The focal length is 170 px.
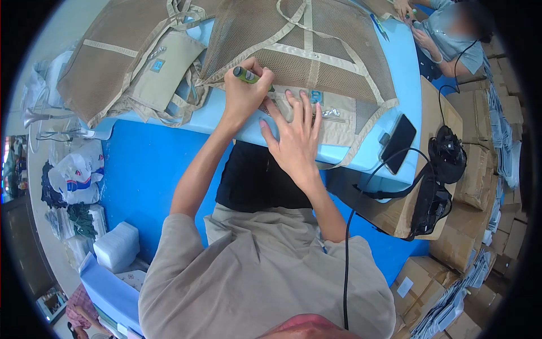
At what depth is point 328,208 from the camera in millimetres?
371

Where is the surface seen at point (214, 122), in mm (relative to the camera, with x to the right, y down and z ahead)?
(-120, -110, 363)

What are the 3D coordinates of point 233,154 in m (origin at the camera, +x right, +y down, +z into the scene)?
(-0.116, -0.059, 0.572)

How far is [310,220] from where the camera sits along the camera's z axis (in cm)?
53.5

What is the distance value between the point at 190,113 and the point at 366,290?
0.513 meters

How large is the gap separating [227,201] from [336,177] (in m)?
0.674

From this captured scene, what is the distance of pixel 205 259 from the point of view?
287 mm

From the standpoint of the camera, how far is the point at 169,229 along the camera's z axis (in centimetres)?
29.2

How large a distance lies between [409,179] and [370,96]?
10.49 inches

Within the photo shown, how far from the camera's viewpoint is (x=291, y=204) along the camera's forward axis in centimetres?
55.2

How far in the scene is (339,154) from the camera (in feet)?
1.201

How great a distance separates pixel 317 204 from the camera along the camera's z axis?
0.361 m

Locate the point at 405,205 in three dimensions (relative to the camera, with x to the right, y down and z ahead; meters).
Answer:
(0.447, 0.109, 0.425)

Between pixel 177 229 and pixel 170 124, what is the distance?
0.741 feet

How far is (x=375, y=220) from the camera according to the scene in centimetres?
55.6

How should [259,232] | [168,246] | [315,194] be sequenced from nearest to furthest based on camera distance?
[168,246] < [315,194] < [259,232]

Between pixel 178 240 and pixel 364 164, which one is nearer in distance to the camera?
pixel 178 240

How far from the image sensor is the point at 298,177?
0.345 meters

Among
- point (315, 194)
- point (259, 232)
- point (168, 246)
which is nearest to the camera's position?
point (168, 246)

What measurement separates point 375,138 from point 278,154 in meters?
0.251

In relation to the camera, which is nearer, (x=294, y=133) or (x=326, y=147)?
(x=294, y=133)

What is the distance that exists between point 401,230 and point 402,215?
0.053 m

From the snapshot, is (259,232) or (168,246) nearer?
(168,246)
